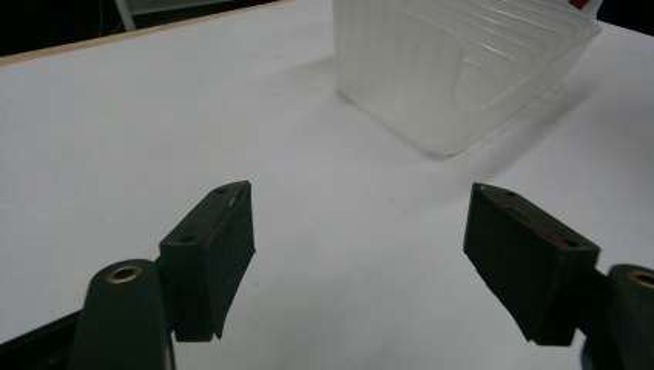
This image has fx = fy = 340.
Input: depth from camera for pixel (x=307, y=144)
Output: ~25.3 cm
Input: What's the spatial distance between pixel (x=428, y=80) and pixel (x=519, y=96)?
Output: ~10.0 cm
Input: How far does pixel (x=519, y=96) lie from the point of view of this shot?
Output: ~25.9 cm
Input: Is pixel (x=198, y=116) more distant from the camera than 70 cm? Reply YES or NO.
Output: NO
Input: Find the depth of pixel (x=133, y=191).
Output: ~21.5 cm
